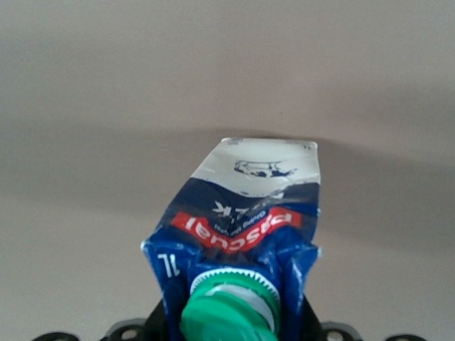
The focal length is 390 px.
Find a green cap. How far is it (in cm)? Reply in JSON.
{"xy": [230, 319], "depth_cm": 10.5}
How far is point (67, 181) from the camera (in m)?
0.372
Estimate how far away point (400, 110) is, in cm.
32.4
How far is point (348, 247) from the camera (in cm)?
38.0
